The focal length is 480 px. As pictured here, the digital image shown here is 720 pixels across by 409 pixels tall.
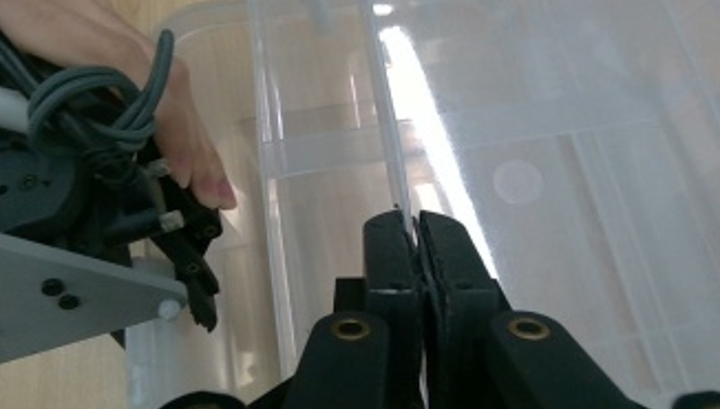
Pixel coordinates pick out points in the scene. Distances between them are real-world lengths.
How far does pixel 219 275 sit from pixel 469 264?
0.25 meters

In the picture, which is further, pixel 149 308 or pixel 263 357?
pixel 263 357

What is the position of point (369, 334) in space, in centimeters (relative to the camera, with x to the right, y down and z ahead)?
(0.2, 1.9, 7.1)

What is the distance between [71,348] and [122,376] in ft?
0.12

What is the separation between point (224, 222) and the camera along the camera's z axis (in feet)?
1.04

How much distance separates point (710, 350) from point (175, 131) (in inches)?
12.00

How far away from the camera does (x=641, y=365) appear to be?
0.27m

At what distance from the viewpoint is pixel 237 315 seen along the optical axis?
11.61 inches

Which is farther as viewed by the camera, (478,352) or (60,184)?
(60,184)

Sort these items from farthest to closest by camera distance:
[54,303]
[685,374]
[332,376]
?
1. [685,374]
2. [54,303]
3. [332,376]

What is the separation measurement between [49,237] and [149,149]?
0.148 ft

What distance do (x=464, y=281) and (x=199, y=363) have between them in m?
0.25

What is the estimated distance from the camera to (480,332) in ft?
0.26

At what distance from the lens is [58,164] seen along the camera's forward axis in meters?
0.13

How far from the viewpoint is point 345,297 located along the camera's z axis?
89mm

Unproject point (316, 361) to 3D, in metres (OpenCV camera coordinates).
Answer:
(-0.006, 0.021, 0.065)

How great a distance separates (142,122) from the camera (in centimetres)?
13.9

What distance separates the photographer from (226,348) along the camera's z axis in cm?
28.8

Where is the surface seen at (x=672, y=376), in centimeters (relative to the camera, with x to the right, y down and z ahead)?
(17.7, 9.8, 26.4)

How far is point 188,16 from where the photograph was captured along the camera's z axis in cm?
26.0

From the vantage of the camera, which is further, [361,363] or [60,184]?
[60,184]

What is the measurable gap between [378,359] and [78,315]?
10.3 centimetres

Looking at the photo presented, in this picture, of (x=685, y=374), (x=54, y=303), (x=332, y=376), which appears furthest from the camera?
(x=685, y=374)
